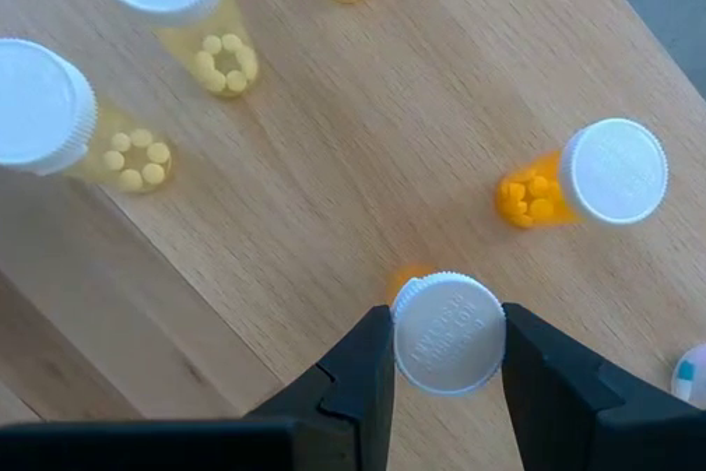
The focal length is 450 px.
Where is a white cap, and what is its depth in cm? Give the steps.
Pixel: (23, 98)
Edge pixels: (23, 41), (23, 169)
Size in the image = 169 - 41 = 128 px
Actual size ≈ 2.6 cm
Depth = focal length × actual size / size in the image = 450 × 2.6 / 128 = 9.1 cm
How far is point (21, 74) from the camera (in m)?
0.092
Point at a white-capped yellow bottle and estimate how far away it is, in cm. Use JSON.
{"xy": [175, 17], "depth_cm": 9.8}
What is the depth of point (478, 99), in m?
0.170
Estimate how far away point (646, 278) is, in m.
0.178
